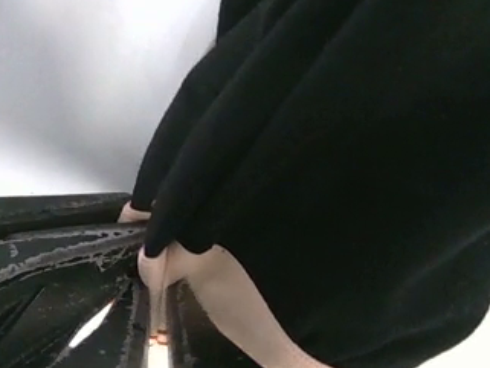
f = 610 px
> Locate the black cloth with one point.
[402, 127]
